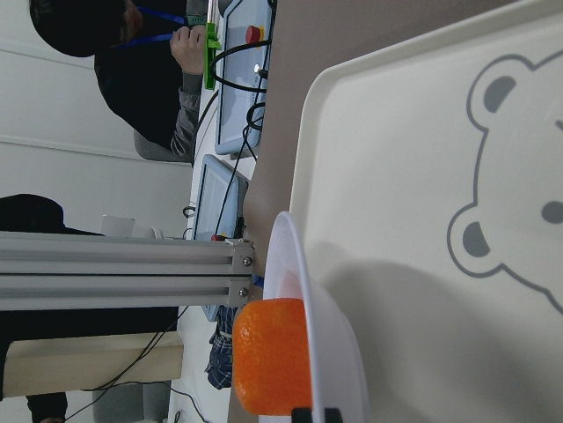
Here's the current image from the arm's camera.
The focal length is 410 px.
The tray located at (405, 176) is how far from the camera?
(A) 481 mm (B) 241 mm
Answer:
(B) 241 mm
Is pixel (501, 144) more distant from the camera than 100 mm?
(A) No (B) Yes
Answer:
(B) Yes
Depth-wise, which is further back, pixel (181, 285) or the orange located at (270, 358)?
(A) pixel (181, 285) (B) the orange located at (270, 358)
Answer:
(A) pixel (181, 285)
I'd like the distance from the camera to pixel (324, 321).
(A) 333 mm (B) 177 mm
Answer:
(B) 177 mm
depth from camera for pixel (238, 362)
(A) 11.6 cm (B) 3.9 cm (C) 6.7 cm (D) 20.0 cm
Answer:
(D) 20.0 cm
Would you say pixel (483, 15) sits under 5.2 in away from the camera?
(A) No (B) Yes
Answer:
(A) No
